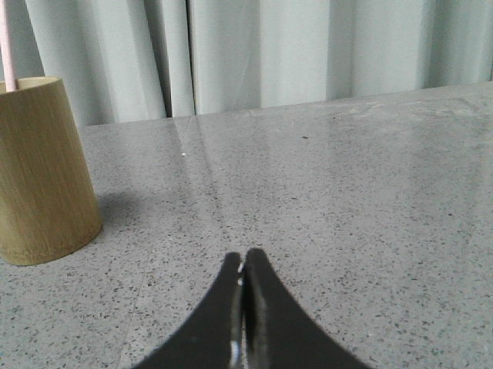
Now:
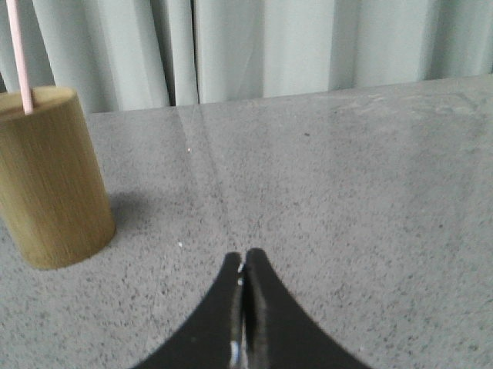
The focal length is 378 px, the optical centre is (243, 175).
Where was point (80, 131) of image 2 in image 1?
[64, 114]
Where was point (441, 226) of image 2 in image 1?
[450, 214]
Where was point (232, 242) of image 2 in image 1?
[226, 235]
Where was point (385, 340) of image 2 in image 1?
[396, 325]
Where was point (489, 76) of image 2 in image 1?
[488, 83]
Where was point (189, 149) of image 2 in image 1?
[183, 153]
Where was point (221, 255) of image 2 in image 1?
[214, 248]
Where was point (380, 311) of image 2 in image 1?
[389, 297]
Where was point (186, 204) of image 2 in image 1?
[178, 201]
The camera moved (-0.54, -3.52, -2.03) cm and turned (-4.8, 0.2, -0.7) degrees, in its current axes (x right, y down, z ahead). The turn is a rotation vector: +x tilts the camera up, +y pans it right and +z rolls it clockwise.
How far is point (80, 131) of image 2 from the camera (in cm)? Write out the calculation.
Same point in image 1: (64, 114)
Lens distortion: small
Without the rotation = (64, 114) rotated by (4.8, -0.2, 0.7) degrees = (60, 79)
Disparity in y = 79 − 131 = -52 px
Pixels from centre = 79 − 175 = -96 px
Depth = (focal length × move down − pixels from centre × move ahead) ÷ disparity = (378 × (-3.52) − (-96) × (-2.03)) ÷ (-52) = (-1330.56 − 194.88) ÷ (-52) = -1525.44 ÷ (-52) = 29.3 cm
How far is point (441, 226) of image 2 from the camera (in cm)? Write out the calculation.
Same point in image 1: (450, 214)
Lens distortion: small
Without the rotation = (450, 214) rotated by (4.8, -0.2, 0.7) degrees = (447, 185)
Disparity in y = 185 − 226 = -41 px
Pixels from centre = 185 − 175 = 10 px
Depth = (focal length × move down − pixels from centre × move ahead) ÷ disparity = (378 × (-3.52) − 10 × (-2.03)) ÷ (-41) = (-1330.56 − (-20.3)) ÷ (-41) = -1310.26 ÷ (-41) = 32.0 cm
